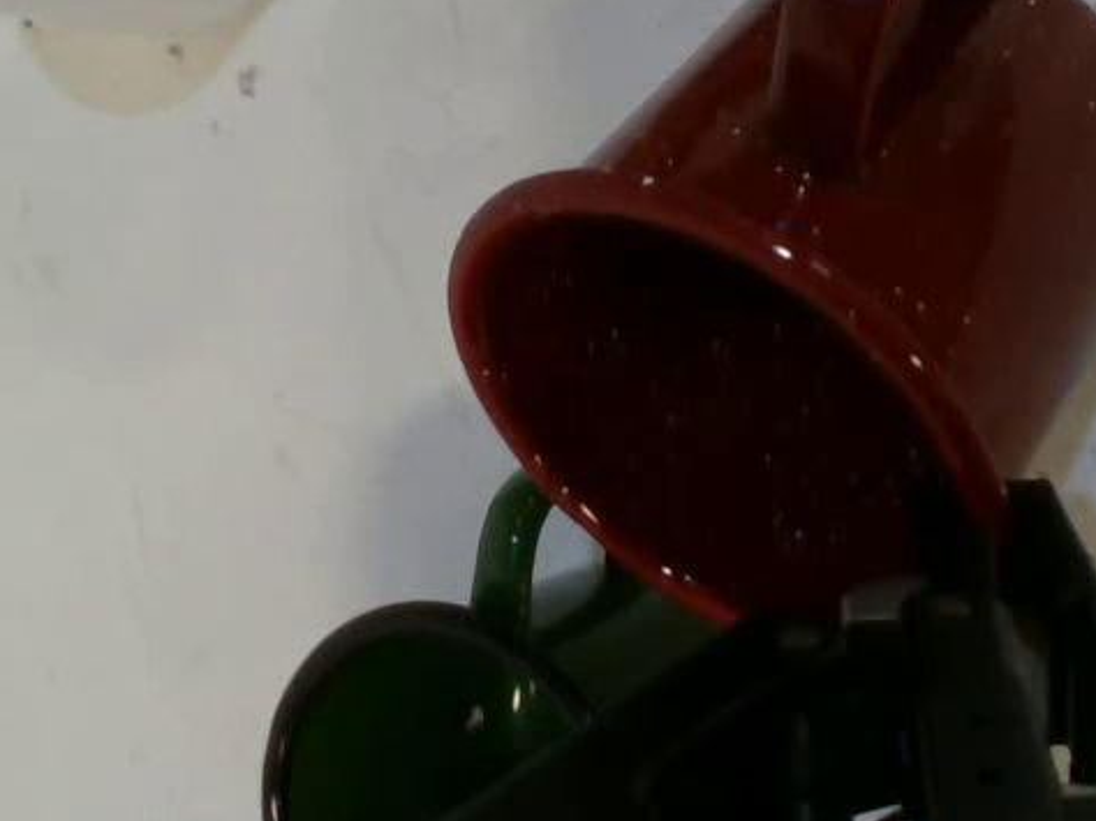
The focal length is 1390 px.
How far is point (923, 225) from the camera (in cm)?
17.2
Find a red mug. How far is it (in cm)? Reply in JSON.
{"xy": [819, 294], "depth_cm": 15.8}
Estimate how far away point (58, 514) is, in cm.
41.6
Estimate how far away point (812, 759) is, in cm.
13.2
